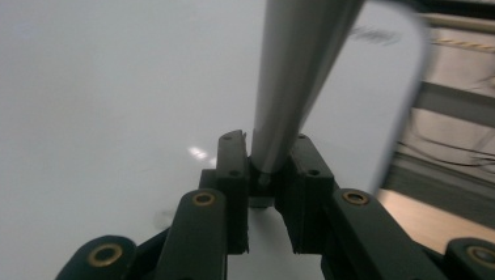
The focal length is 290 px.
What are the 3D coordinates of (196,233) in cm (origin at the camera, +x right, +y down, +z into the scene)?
(-1.0, 1.9, 5.9)

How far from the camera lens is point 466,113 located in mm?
1383

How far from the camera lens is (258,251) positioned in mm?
100

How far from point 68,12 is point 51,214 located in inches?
6.31

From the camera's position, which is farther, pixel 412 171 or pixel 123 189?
pixel 412 171

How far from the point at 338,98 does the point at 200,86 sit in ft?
0.23

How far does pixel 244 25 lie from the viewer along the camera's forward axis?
165mm

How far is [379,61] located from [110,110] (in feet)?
0.48

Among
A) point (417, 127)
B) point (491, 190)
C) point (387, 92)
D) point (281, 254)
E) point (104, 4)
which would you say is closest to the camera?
point (281, 254)

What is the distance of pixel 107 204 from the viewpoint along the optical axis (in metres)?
0.14

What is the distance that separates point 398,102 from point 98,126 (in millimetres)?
157

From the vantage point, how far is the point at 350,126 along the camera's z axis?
0.13 meters

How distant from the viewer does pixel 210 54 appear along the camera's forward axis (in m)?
0.16

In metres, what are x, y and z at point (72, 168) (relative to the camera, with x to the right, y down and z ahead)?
(-0.099, 0.016, 0.156)

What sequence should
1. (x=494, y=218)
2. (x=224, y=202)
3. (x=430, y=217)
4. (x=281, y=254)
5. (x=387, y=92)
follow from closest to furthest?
(x=224, y=202), (x=281, y=254), (x=387, y=92), (x=430, y=217), (x=494, y=218)

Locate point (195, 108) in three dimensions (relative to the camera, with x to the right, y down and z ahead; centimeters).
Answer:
(-2.7, -1.6, 15.0)

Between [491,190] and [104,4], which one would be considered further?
[491,190]

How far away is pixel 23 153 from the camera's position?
171 mm

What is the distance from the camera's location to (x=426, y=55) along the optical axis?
128mm

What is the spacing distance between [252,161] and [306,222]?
25mm

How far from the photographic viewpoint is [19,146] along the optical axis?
0.17 metres

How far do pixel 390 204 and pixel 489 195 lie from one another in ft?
4.46

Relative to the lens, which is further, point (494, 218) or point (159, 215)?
point (494, 218)
